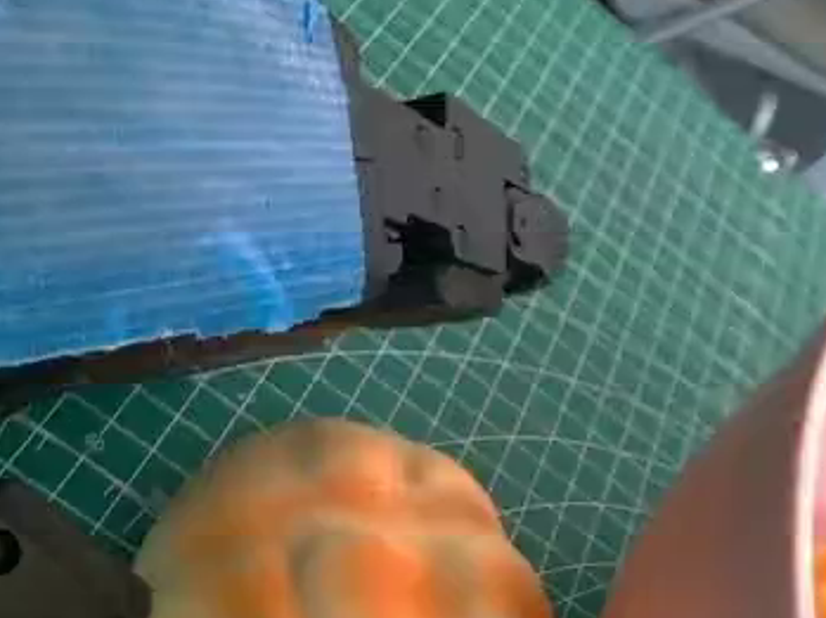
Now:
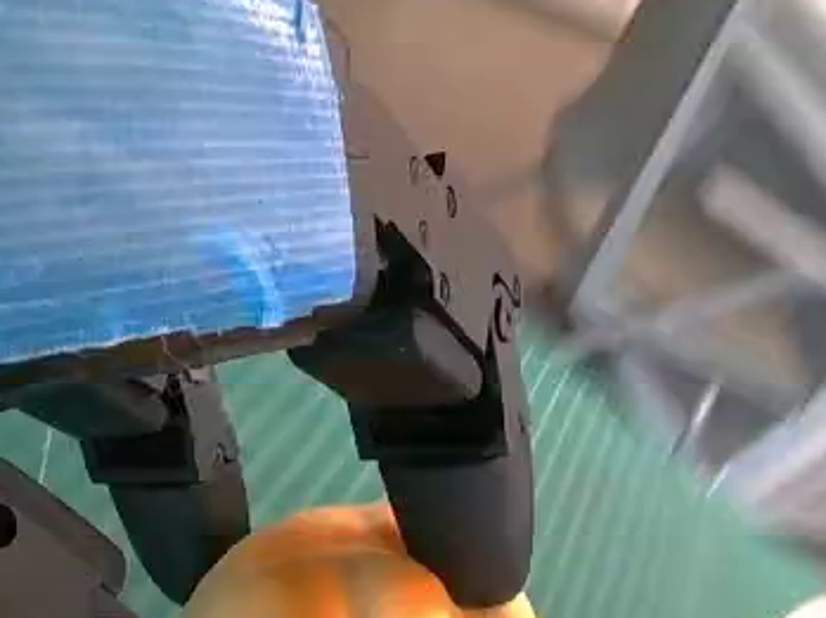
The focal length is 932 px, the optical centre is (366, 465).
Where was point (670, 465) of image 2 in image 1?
[726, 137]
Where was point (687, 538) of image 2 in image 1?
[743, 225]
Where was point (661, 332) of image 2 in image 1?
[717, 31]
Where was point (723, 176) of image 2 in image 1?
out of view
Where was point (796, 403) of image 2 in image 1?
out of view
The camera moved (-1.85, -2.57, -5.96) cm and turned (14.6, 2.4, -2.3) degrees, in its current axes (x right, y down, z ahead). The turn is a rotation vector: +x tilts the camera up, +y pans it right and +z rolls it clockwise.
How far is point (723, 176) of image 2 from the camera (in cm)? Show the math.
In image 1: out of view, so can't triangulate
Depth by eye ~ 129.3 cm
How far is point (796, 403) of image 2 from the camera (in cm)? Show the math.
In image 1: out of view, so can't triangulate
Depth by eye ~ 139.6 cm
